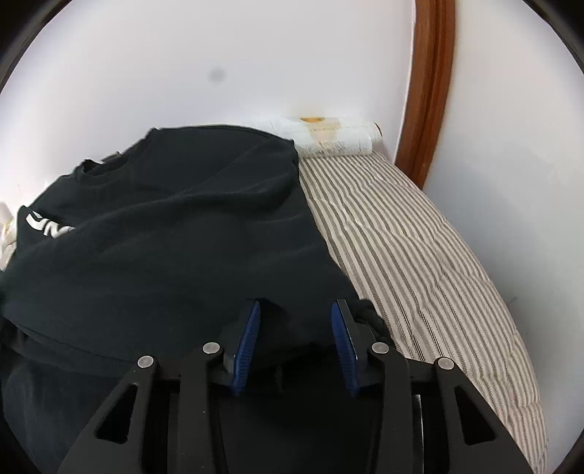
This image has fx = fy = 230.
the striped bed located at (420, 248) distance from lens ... 20.4 cm
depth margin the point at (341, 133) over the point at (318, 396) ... 21.0 cm
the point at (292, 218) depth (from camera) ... 20.1 cm
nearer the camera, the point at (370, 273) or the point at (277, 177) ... the point at (370, 273)
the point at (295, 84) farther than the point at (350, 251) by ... 9.1 cm
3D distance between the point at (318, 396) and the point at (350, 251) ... 13.0 cm
